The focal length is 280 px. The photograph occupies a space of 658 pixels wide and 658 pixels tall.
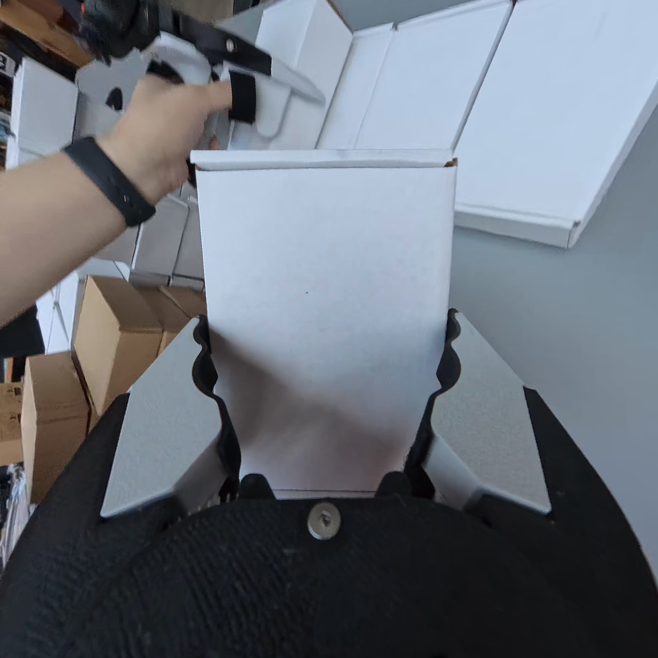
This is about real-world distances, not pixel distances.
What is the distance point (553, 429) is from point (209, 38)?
335 millimetres

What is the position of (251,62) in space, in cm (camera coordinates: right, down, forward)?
(-6.7, -23.1, 23.9)

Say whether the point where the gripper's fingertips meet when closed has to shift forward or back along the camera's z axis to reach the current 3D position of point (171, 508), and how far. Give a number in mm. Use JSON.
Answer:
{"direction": "back", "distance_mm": 95}

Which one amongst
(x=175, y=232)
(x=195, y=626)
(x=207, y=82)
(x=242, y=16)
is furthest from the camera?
(x=242, y=16)

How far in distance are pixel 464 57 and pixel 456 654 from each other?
1.129 ft

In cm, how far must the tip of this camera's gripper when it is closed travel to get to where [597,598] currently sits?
13.0

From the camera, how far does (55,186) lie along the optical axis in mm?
208

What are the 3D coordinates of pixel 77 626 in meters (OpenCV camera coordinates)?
(-0.036, 0.043, 0.040)

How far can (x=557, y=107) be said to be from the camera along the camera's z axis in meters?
0.19

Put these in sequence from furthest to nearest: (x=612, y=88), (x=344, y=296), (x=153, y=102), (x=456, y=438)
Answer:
1. (x=153, y=102)
2. (x=612, y=88)
3. (x=344, y=296)
4. (x=456, y=438)

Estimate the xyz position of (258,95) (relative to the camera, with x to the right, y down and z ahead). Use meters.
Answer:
(-0.067, -0.220, 0.260)

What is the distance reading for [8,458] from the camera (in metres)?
1.37

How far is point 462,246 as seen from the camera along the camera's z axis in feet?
0.90

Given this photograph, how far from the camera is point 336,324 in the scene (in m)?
0.12

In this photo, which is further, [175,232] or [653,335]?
[175,232]

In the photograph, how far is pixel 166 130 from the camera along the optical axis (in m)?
0.23

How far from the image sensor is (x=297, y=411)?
0.13 m

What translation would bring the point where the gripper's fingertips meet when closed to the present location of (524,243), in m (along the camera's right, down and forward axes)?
(0.173, -0.061, 0.089)

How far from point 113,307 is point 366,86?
35.9 centimetres

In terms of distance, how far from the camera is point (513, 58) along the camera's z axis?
0.679 feet

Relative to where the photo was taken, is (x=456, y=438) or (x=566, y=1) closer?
(x=456, y=438)

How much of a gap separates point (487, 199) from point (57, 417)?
0.46 meters

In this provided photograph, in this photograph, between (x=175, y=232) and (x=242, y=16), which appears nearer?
(x=175, y=232)

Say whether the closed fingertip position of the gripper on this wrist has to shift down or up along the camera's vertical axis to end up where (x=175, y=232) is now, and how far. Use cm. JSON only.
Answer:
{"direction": "up", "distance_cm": 13.0}

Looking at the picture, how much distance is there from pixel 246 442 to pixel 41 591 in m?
0.09

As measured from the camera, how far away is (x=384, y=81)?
0.902 feet

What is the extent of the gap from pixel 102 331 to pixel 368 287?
1.071 ft
